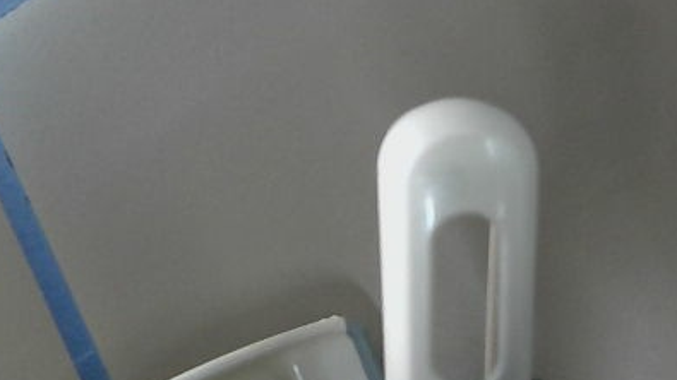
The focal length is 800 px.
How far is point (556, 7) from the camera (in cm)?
22.0
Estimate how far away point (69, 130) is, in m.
0.259
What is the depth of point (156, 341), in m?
0.250
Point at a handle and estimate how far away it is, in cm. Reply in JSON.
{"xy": [458, 158], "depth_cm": 13.3}
